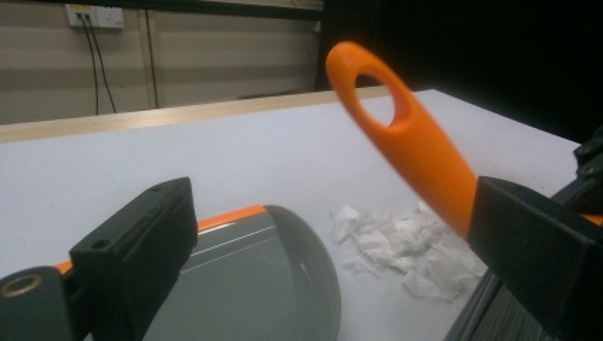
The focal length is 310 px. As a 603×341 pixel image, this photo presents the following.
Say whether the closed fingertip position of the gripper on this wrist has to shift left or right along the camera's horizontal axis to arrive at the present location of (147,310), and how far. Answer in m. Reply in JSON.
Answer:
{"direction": "left", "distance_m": 0.042}

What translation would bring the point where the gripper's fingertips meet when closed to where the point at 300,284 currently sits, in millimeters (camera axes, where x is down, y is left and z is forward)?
(67, 10, 89)

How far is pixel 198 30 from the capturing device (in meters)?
1.391

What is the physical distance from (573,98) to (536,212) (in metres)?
0.965

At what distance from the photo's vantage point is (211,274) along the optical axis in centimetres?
19.7

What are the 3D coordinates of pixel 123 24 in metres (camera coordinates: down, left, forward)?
(-0.562, 0.688, 1.177)

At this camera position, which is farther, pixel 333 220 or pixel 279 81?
pixel 279 81

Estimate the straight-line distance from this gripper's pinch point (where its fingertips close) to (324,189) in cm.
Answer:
18.6

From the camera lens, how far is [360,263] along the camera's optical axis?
8.85 inches

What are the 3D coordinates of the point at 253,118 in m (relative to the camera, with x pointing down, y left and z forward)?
(-0.071, 0.065, 0.420)

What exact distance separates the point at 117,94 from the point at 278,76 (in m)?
0.833

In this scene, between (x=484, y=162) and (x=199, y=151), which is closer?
(x=199, y=151)

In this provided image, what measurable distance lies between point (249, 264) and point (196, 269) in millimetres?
34

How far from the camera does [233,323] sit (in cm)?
17.2

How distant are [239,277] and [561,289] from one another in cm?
16.9

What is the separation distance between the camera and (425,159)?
0.119m

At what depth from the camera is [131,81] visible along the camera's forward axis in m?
1.297

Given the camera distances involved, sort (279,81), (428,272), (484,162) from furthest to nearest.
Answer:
(279,81) → (484,162) → (428,272)

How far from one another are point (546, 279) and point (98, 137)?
14.89 inches

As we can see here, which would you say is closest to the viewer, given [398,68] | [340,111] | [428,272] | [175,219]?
[175,219]

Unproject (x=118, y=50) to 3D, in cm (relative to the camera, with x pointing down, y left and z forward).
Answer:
(-47.7, 72.4, 121.2)

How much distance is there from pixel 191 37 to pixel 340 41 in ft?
2.335

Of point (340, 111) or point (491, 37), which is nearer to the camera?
point (340, 111)

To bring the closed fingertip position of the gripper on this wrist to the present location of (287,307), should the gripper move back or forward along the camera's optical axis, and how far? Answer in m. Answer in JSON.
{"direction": "forward", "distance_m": 0.072}

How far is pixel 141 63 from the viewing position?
1.291 meters

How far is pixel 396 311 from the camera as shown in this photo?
7.62 inches

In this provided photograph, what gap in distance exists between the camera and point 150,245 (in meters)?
0.065
